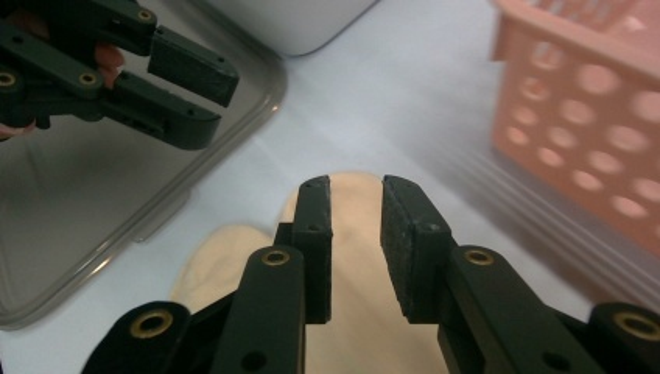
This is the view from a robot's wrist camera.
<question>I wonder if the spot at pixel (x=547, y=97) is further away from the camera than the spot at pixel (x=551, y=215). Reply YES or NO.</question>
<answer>NO</answer>
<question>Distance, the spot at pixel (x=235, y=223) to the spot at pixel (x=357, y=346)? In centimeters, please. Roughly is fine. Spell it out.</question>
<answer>Nine centimetres</answer>
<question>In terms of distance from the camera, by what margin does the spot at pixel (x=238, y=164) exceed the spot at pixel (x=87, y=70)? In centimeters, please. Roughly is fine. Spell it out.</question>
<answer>Eight centimetres</answer>
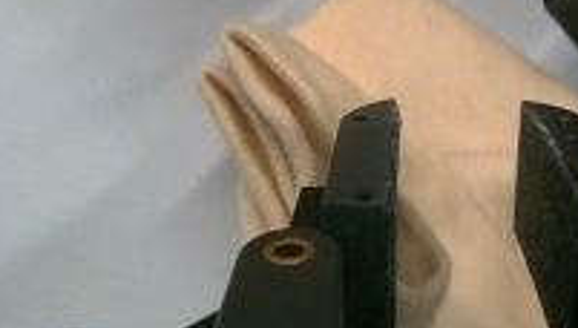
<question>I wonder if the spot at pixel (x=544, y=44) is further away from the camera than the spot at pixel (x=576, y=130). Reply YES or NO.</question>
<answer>YES</answer>
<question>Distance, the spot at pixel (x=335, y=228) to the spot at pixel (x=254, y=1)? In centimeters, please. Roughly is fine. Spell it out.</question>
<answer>Eleven centimetres</answer>
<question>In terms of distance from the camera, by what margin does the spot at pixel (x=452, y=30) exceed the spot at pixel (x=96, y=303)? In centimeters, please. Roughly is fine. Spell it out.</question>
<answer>Two centimetres</answer>
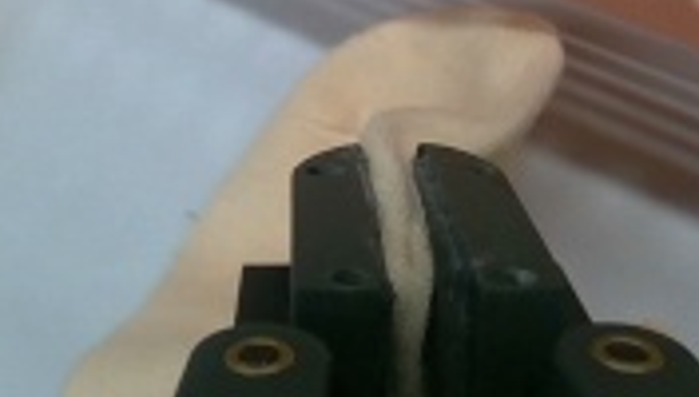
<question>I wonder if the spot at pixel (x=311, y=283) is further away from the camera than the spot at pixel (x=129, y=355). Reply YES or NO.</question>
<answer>NO</answer>
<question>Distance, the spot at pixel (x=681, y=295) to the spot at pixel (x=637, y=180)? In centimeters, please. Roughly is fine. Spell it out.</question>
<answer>Two centimetres</answer>
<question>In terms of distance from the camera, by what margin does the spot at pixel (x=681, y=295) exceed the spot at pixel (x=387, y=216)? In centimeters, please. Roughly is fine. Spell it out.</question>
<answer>Four centimetres</answer>
